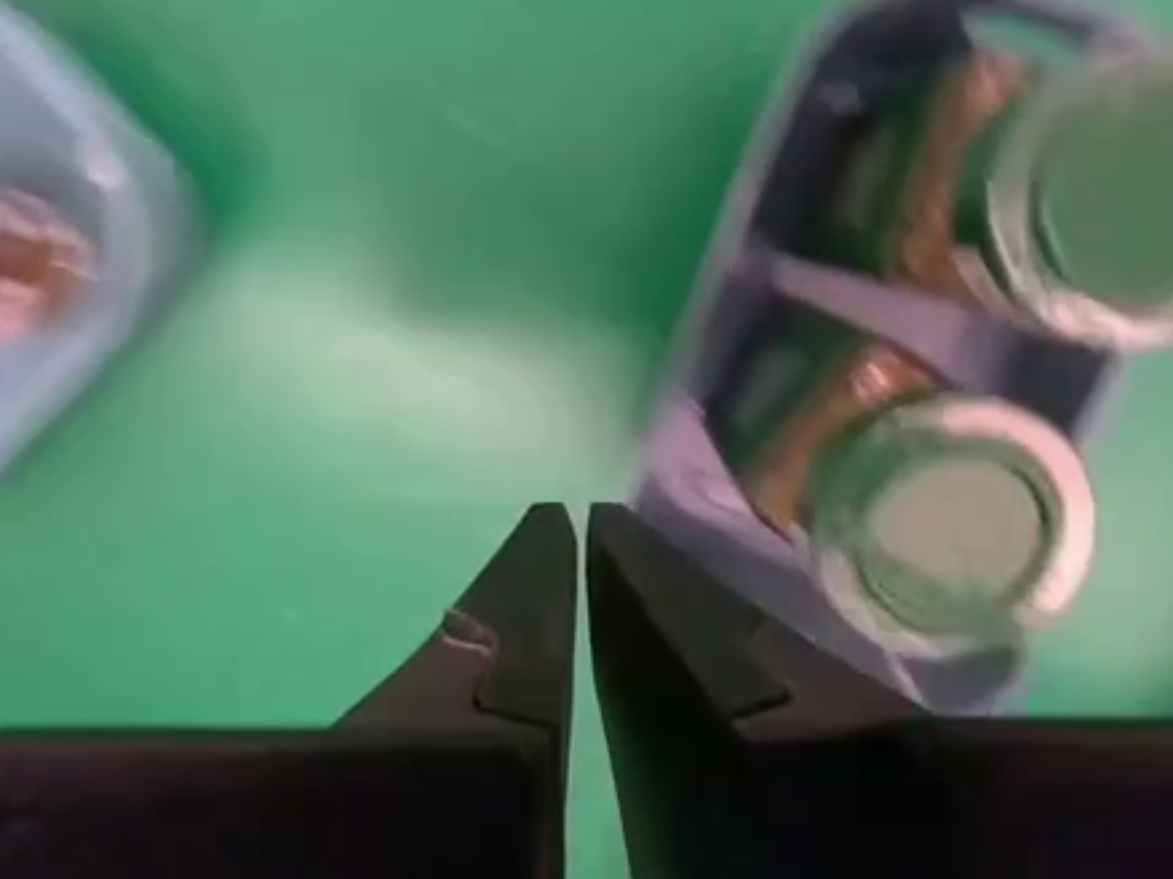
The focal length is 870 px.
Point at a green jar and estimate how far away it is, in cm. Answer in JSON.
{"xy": [1070, 193], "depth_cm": 13.0}
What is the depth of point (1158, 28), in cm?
22.1
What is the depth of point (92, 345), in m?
0.257
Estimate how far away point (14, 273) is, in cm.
21.5
